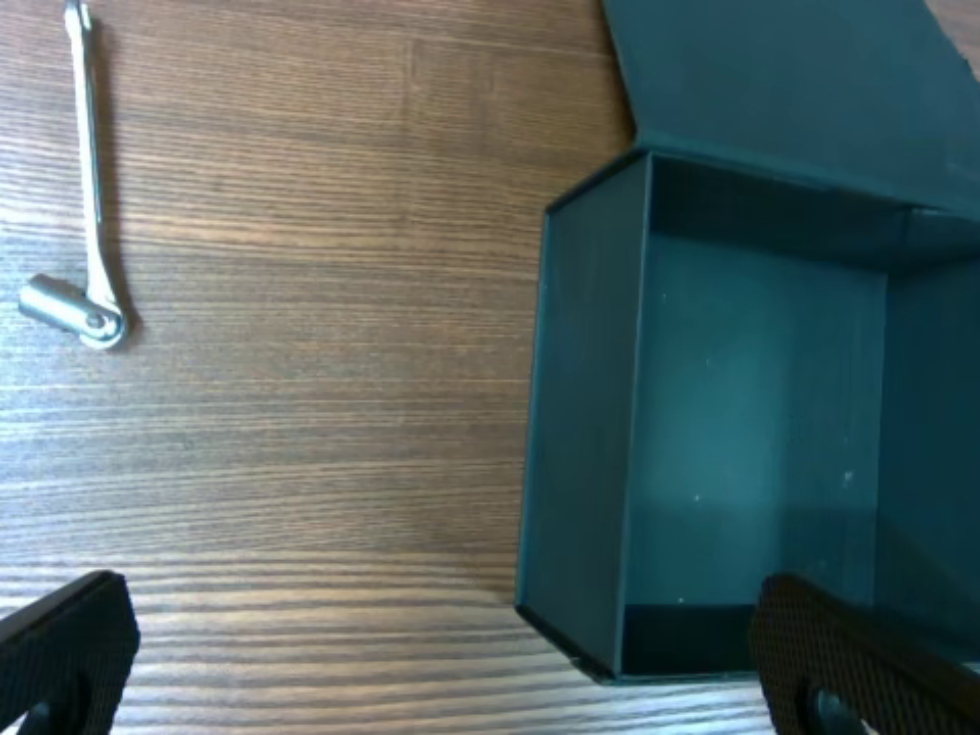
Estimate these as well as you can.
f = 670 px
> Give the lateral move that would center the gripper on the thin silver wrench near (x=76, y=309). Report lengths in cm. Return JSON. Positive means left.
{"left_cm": 13.4}
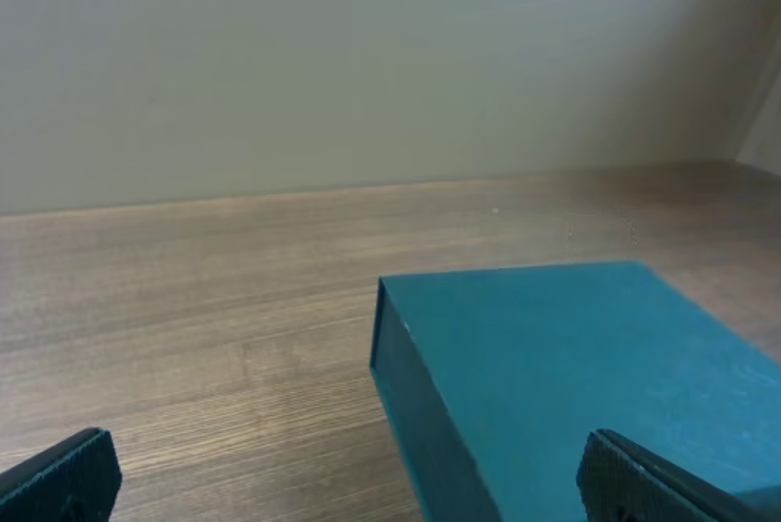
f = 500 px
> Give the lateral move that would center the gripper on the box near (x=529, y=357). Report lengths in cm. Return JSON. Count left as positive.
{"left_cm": -9.6}
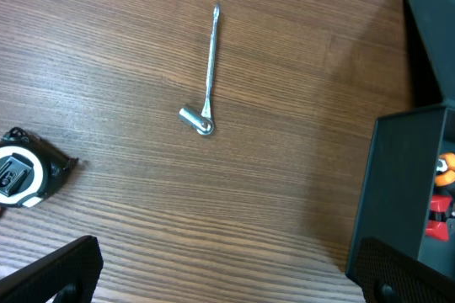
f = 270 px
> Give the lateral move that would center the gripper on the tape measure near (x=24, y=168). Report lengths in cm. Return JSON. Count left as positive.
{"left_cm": 16.1}
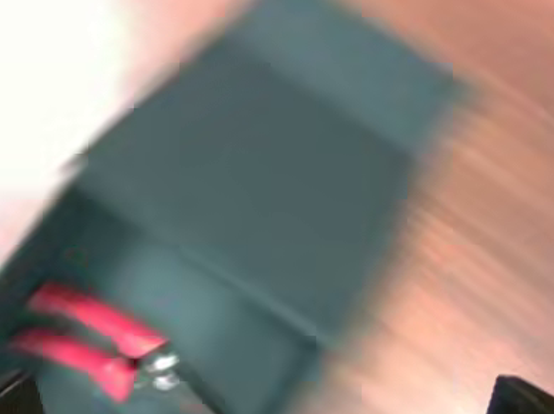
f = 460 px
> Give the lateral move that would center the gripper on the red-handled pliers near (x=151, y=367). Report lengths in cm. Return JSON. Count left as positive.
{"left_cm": 8.4}
